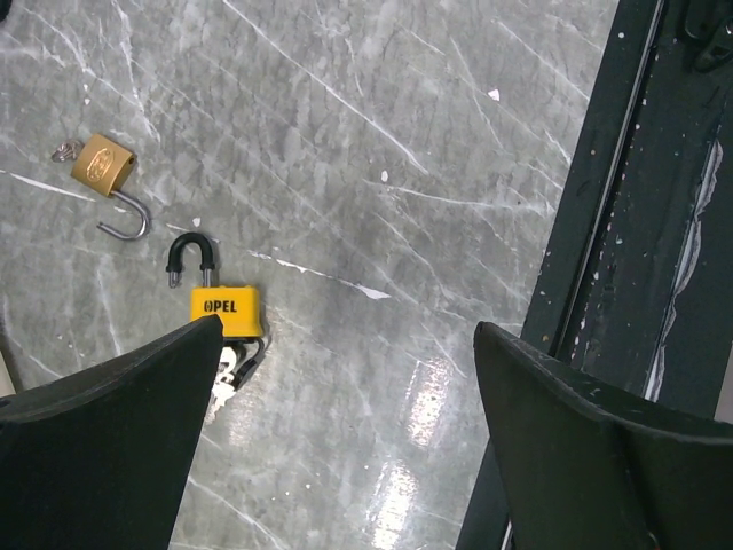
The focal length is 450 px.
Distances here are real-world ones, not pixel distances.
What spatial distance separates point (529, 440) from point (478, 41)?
33.2 centimetres

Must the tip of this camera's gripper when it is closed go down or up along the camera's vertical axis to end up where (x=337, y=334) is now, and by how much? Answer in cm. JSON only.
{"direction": "down", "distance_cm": 2.3}

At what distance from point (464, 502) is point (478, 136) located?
0.898ft

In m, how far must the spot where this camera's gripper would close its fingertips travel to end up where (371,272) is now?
0.185

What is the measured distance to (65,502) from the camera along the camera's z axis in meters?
0.074

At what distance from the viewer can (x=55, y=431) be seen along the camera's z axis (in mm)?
71

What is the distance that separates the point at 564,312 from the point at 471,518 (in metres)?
0.169

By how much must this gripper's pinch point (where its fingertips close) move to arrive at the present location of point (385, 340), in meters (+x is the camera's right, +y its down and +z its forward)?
(0.021, 0.029, 0.182)

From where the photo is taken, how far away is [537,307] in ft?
1.117

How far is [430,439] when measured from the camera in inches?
12.98

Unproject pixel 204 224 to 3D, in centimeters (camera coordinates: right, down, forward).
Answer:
(-11.8, -4.0, 32.9)

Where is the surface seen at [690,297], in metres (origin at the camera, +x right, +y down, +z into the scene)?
(0.247, 0.015, 0.337)

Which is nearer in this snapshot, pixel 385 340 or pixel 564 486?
pixel 564 486

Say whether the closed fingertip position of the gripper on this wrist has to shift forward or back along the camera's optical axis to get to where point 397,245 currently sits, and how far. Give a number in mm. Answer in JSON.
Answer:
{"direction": "forward", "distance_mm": 185}

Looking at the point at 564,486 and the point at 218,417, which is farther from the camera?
the point at 218,417

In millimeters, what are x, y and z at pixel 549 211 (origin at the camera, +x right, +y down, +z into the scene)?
(140, -51, 341)

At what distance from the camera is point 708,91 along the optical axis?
347mm

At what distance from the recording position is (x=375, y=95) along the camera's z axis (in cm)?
33.8

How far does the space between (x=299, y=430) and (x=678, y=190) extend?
1.119 ft

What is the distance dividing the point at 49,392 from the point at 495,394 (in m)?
0.105

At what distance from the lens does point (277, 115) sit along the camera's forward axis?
334 mm

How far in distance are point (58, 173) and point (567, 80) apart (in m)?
0.390

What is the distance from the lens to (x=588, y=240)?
34.3 centimetres

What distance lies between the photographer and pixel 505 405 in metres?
0.116
